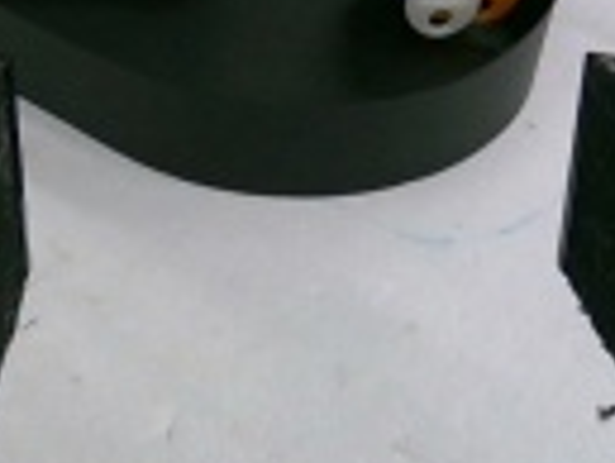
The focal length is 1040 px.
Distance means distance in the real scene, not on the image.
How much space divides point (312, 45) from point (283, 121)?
71 millimetres

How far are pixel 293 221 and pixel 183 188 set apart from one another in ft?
0.099

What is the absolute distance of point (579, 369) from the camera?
0.234 meters

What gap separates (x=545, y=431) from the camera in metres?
0.221

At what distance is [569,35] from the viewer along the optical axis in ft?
1.077

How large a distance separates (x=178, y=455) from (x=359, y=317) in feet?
0.179

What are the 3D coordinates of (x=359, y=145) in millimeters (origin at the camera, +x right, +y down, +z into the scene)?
(12, -21, 255)

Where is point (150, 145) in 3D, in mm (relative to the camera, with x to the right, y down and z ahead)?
(-41, -22, 263)

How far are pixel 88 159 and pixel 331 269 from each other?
72 mm

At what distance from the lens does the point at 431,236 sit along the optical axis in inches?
10.21

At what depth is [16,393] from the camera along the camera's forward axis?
216mm

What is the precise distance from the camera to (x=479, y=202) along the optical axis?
27.0 centimetres

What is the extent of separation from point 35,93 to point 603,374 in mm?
161

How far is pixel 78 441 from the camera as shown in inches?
8.25

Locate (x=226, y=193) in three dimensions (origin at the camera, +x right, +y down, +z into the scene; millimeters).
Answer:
(-21, -10, 264)

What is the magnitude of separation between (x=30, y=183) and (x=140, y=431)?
81 mm

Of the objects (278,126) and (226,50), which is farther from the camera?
(226,50)

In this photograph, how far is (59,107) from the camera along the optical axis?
27.5cm

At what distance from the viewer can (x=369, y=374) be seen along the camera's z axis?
22.8 centimetres
